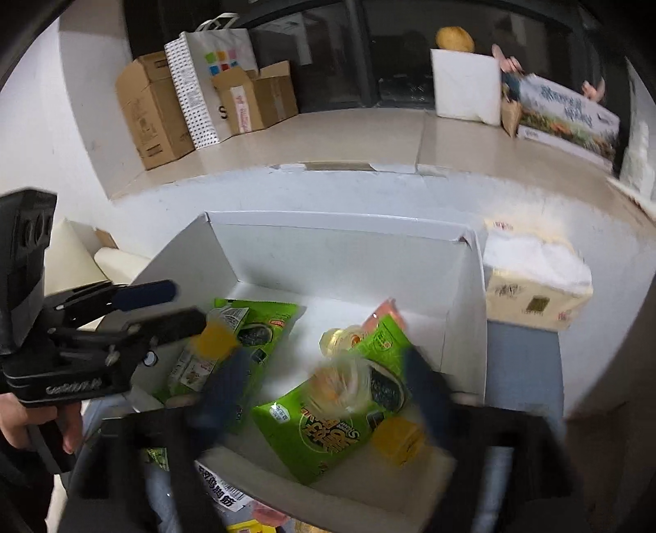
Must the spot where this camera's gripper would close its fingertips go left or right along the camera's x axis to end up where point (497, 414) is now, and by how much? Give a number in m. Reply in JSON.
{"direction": "right", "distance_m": 0.053}

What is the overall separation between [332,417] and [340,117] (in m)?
0.625

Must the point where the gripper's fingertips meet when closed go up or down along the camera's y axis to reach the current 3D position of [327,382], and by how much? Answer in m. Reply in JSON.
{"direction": "down", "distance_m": 0.040}

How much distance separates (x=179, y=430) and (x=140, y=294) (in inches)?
5.96

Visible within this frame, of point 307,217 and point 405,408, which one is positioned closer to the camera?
point 405,408

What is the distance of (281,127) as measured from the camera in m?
0.558

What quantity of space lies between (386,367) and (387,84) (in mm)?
789

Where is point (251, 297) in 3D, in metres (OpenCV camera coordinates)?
(-0.092, 0.018, 0.318)

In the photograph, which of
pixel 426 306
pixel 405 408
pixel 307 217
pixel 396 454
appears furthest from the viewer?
pixel 426 306

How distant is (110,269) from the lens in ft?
2.568

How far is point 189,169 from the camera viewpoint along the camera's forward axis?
45.3cm

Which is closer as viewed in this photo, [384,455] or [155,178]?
[384,455]

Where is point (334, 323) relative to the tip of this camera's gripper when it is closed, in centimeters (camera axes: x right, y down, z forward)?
(1.2, 0.6, 13.9)

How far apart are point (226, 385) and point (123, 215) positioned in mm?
834

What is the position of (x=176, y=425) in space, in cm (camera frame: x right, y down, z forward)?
(-4.8, 4.7, 6.3)

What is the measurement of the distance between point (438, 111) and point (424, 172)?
0.379 metres

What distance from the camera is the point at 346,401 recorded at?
0.178 meters

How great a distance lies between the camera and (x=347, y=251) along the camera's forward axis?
0.754 ft

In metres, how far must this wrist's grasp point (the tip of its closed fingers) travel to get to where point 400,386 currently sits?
0.097

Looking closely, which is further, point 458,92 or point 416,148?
point 458,92

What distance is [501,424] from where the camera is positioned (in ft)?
0.173

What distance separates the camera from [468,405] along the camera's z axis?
64mm

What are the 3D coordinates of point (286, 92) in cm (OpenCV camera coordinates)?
(-11.4, -60.3, 62.3)

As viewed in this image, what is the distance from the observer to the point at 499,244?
0.188 metres

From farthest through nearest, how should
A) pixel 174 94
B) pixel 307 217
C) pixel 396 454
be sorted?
pixel 174 94 > pixel 307 217 > pixel 396 454

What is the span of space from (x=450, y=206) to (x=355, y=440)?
0.261m

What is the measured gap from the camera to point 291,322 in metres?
0.276
